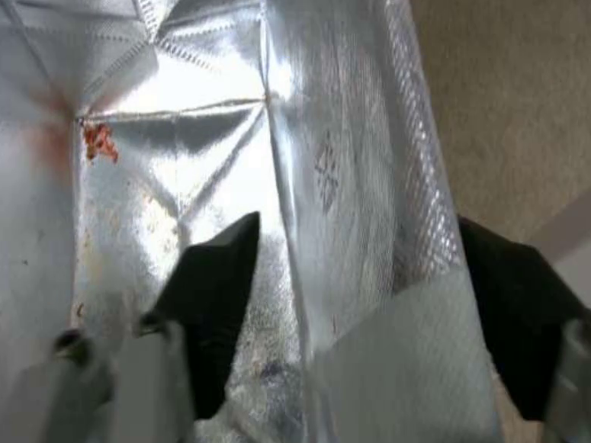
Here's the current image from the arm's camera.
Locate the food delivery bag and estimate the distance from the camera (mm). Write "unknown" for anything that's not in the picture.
[208, 101], 377 mm
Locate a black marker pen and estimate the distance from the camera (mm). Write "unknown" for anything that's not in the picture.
unknown
